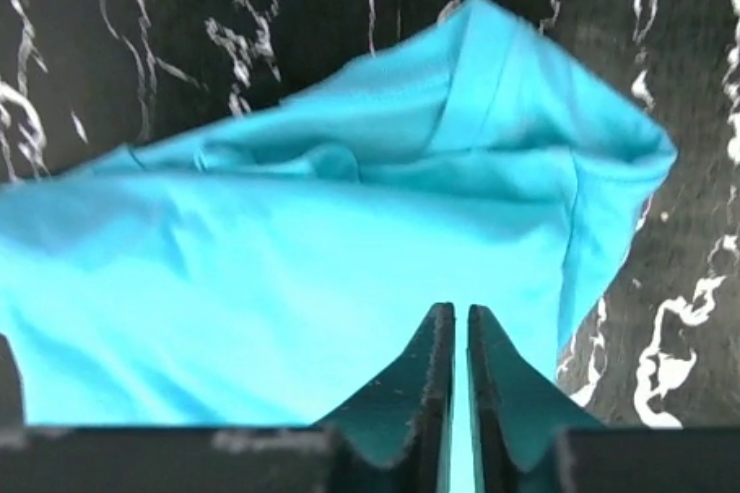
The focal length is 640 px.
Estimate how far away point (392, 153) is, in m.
0.244
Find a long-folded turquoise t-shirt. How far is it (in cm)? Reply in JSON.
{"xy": [226, 272], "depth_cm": 23.5}
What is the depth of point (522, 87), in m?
0.229
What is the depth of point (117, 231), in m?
0.230
